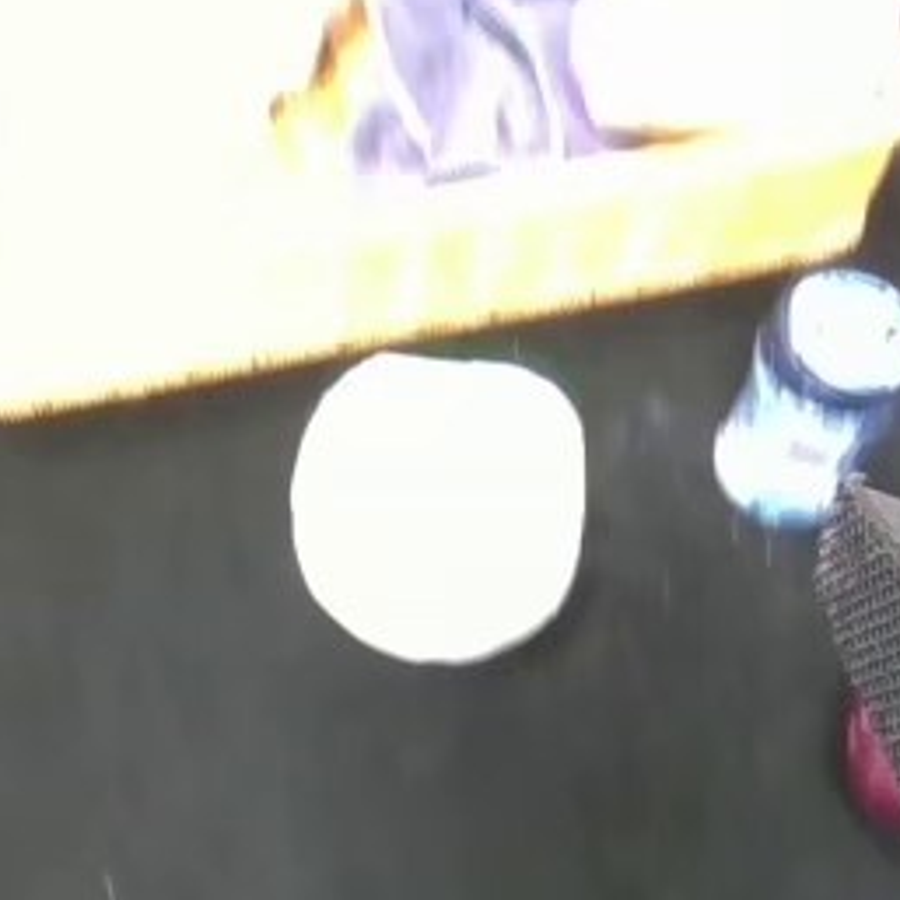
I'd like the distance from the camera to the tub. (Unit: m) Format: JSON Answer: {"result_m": 0.401}
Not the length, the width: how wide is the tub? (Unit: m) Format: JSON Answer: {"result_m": 0.104}
